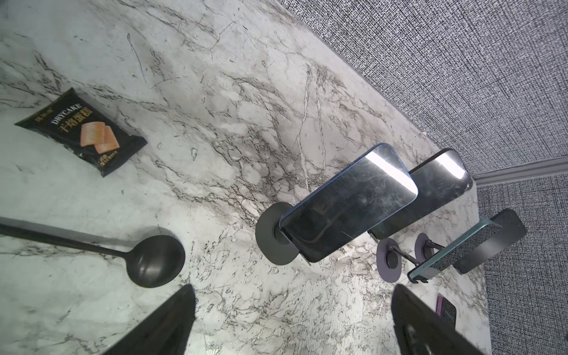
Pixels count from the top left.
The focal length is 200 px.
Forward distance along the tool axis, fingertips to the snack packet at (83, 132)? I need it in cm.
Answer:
About 12.4 cm
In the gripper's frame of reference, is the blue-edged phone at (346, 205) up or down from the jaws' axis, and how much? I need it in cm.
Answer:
2.9 cm down
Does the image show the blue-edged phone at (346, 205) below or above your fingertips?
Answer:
Above
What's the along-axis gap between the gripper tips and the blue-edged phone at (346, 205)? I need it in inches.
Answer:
About 4.5 in
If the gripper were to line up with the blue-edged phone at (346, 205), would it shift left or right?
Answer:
Right
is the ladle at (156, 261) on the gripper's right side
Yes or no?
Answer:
No
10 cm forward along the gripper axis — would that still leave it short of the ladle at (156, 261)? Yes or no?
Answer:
No
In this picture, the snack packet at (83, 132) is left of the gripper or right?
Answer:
Left
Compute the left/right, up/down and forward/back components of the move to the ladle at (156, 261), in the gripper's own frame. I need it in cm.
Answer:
13.3 cm left, 6.8 cm down, 8.1 cm forward
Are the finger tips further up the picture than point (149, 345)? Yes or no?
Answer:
Yes
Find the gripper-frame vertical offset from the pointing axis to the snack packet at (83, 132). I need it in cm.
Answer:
4.3 cm up
